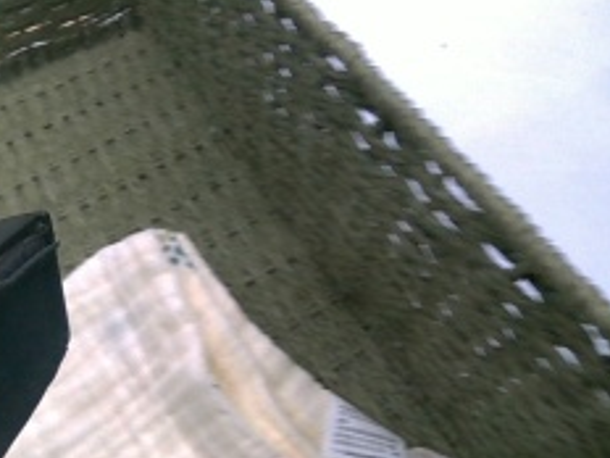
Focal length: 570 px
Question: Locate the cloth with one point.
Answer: (172, 456)

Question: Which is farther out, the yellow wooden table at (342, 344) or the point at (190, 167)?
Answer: I don't see a yellow wooden table.

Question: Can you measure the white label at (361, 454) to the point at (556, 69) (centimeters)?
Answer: 24.0 centimeters

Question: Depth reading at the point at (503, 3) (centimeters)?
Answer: 34.6 centimeters

